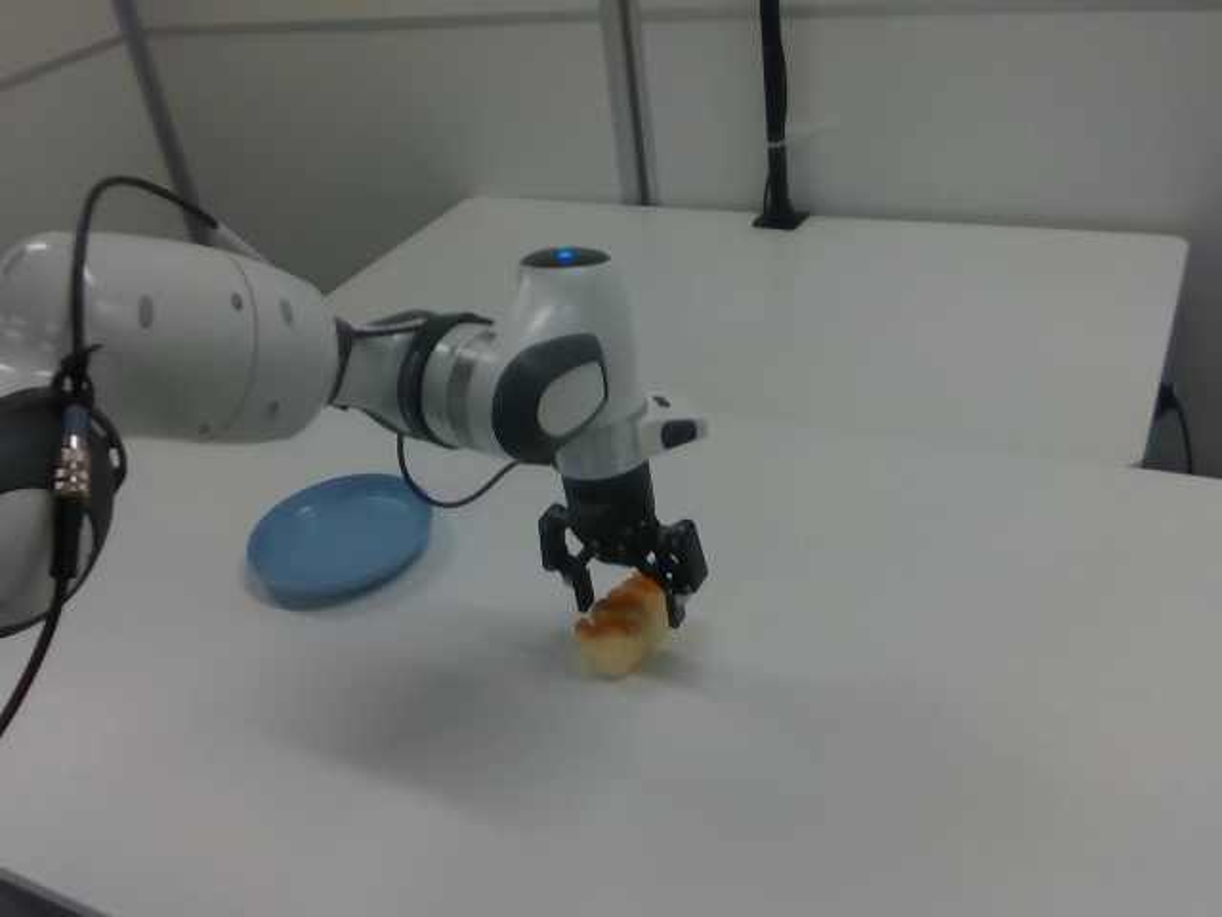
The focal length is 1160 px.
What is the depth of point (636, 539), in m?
0.98
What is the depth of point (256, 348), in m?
0.62
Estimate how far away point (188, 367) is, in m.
0.59
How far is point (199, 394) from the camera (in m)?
0.60
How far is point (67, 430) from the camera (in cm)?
52.8
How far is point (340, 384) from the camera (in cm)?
82.2
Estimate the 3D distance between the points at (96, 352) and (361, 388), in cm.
29.1
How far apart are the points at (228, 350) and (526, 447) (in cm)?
26.4
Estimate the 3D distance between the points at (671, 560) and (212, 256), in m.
0.50
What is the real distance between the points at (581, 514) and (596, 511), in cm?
1.6
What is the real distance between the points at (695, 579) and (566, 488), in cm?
13.5
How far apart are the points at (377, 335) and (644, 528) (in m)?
0.28
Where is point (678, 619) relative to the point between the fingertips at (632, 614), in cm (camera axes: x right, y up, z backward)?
3.9, -0.1, 3.2
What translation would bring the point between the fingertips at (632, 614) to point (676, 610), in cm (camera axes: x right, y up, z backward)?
3.7, 0.8, 3.7
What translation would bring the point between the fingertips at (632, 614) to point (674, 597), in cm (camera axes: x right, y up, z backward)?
3.5, 2.2, 5.1
